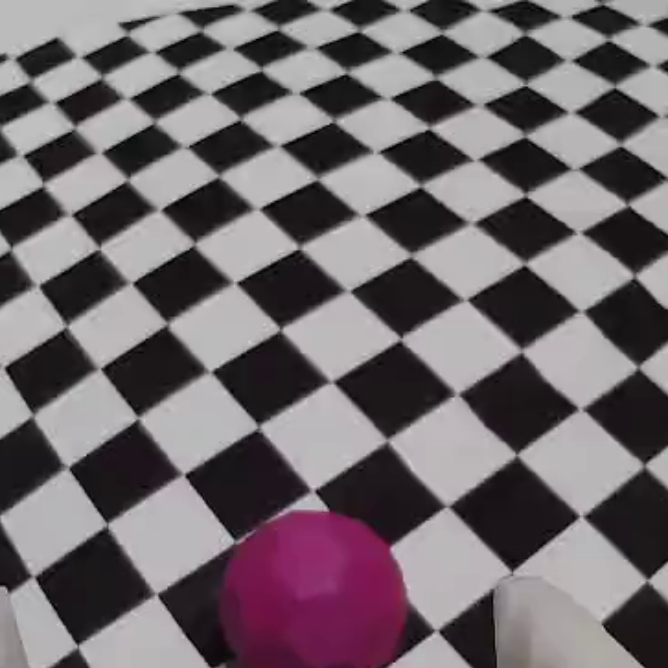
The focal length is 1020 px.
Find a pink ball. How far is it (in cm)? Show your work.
Position in the image: (315, 610)
Opposite edges: (224, 638), (404, 585)
Size in pixels = √((404 - 224)² + (638 - 585)²) = 188 px
Real size ≈ 3.3 cm
Depth = focal length · real size / size in pixels = 1020 · 3.3 / 188 = 17.9 cm
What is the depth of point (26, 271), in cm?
25.4
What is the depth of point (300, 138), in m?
0.283
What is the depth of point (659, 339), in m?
0.239
